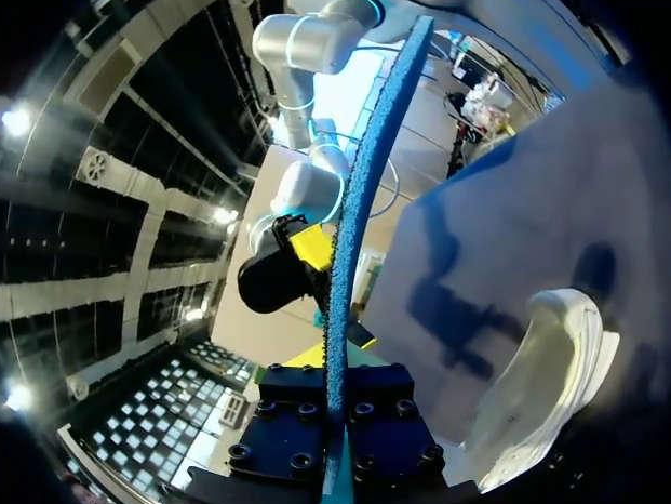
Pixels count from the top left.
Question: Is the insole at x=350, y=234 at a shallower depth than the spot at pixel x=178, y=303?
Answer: Yes.

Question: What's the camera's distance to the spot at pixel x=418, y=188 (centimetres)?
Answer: 215.9 cm.

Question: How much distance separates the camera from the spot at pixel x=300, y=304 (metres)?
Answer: 2.273 m.

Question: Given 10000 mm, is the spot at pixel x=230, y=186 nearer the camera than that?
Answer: Yes.

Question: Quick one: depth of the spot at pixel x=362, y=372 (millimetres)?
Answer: 79 mm.

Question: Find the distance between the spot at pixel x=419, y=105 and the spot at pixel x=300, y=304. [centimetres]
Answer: 265.6 cm.

